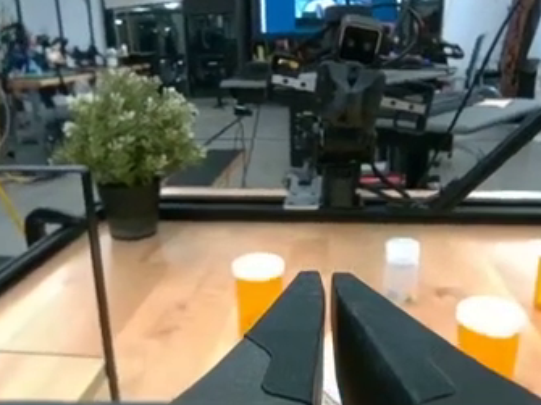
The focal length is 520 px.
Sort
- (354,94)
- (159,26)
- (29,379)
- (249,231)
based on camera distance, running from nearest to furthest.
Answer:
(29,379), (354,94), (249,231), (159,26)

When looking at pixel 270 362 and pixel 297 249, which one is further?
pixel 297 249

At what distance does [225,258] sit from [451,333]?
11.25 inches

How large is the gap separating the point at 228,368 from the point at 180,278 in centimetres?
53.6

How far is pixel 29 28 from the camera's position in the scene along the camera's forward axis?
4726mm

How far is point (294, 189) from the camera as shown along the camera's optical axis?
848 millimetres

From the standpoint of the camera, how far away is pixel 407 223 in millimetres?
743

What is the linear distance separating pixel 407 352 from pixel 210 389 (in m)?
0.027

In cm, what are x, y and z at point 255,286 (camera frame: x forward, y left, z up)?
(44.2, 1.2, -7.1)

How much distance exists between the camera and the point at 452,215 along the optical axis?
74.1cm

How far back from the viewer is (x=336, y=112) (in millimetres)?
545

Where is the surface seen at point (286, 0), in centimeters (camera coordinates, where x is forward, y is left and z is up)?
(144.6, -4.4, 55.4)

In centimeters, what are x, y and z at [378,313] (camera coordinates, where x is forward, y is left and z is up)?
(8.4, -1.7, -1.8)

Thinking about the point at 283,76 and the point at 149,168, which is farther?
the point at 149,168

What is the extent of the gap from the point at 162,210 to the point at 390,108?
14.84 inches

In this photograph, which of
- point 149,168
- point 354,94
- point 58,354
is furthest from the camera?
point 149,168

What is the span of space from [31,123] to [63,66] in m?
0.582

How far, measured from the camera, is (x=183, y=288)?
566 mm

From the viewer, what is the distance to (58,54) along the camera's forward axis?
15.697 feet

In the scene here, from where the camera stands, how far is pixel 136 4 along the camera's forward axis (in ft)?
15.565

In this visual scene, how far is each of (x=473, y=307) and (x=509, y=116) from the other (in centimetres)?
108.4

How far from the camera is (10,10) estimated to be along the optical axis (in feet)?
15.265

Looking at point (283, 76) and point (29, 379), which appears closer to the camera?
point (29, 379)
